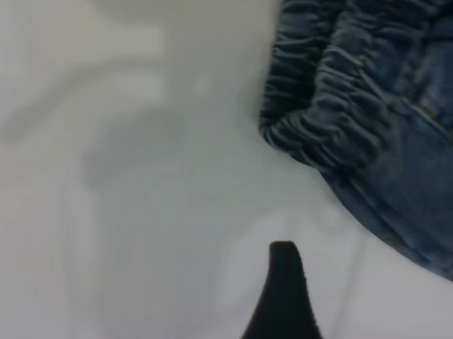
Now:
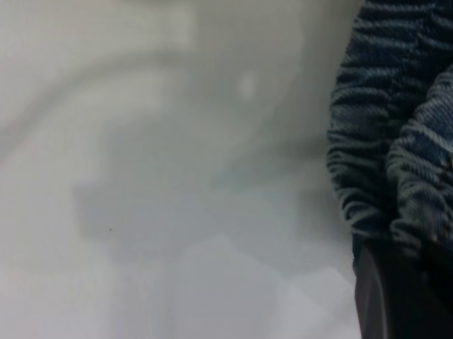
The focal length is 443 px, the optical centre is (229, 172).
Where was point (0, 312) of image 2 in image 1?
[22, 154]
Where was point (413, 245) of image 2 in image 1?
moved
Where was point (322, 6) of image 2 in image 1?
out of view
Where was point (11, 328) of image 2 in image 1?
[30, 169]
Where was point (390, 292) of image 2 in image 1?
on the gripper
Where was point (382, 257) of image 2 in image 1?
on the gripper
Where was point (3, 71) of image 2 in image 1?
out of view
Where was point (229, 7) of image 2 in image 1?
out of view
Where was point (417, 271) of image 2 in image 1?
on the gripper
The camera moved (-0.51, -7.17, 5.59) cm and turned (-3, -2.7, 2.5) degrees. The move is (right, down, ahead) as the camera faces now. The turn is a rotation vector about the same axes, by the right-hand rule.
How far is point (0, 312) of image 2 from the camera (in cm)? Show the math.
In image 1: (22, 154)
Lens distortion: small
With the camera's turn undone = (22, 154) rotated by (3, 2.7, -2.5) degrees = (45, 140)
Parallax in y = 140 - 312 = -172 px
Pixels from centre = 140 - 172 = -32 px
Depth = (focal length * move down - pixels from centre * move ahead) / parallax = (443 * (-7.17) - (-32) * 5.59) / (-172) = (-3176.31 - (-178.88)) / (-172) = -2997.43 / (-172) = 17.4 cm
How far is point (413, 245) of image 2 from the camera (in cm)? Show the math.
In image 1: it moved, so can't triangulate
Estimated depth ≈ 12.0 cm
